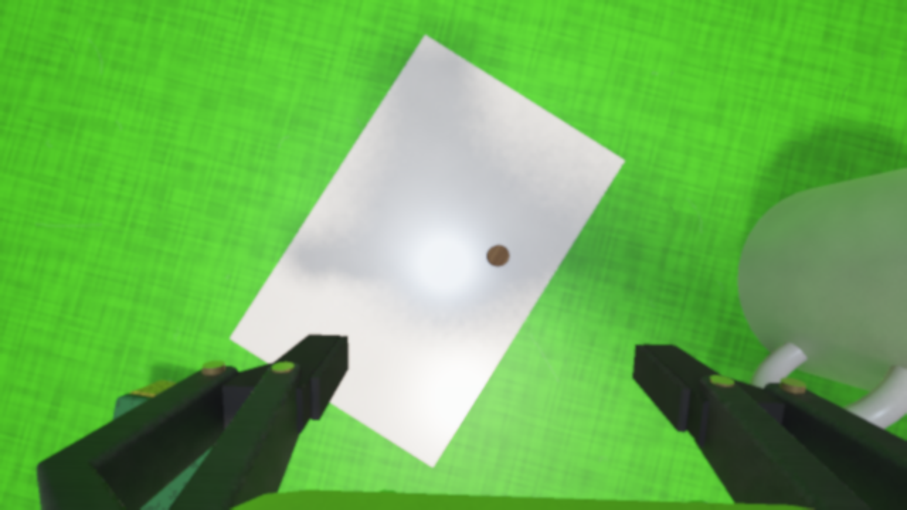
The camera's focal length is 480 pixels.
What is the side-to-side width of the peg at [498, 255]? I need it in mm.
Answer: 9 mm
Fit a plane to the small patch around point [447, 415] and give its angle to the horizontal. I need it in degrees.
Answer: 0 degrees
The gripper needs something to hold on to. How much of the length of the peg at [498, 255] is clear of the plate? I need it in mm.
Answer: 9 mm
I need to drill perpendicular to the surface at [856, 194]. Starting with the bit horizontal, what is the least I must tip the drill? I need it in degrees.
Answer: 0 degrees
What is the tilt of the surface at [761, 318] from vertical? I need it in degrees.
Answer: 0 degrees
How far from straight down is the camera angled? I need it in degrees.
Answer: 2 degrees
